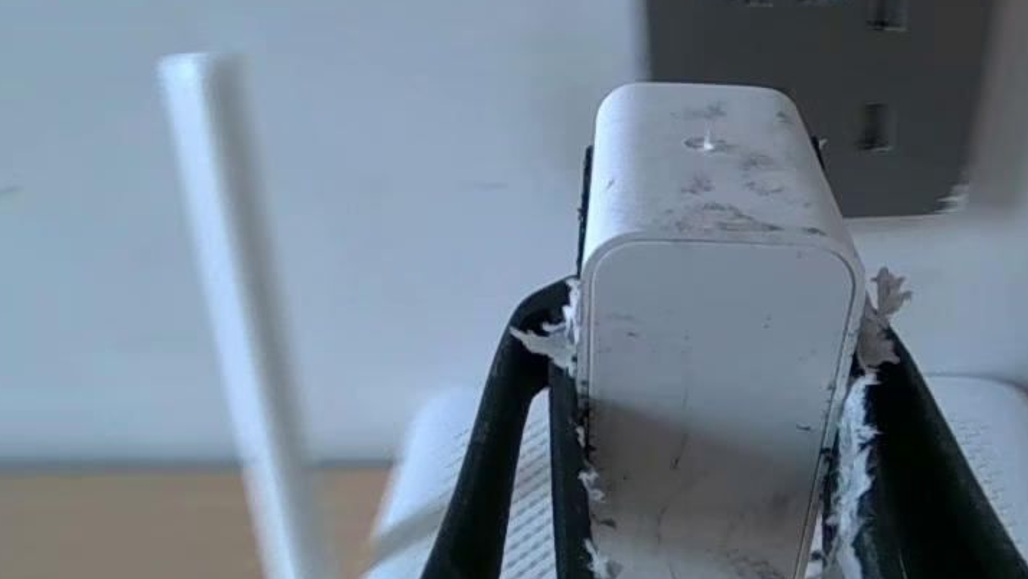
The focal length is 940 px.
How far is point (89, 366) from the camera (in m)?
0.314
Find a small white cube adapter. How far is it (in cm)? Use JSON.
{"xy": [717, 314], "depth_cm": 9.7}
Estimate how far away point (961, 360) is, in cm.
30.5
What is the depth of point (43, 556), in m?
0.327
